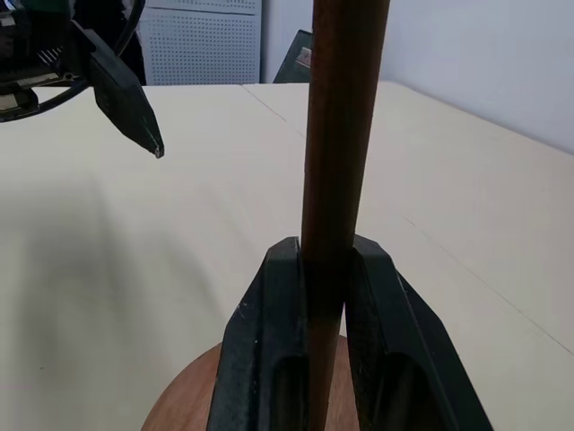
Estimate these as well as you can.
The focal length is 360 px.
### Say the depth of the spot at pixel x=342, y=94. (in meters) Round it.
Approximately 0.06 m.

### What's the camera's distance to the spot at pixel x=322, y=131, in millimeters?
Close to 68 mm.

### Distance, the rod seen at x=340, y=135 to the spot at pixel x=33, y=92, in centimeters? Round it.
roughly 18 cm

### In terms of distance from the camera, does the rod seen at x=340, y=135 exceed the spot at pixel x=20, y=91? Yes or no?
no

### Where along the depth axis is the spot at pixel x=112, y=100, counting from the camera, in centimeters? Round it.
Approximately 15 cm.

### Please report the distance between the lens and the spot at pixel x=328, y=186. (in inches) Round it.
3 in or so.

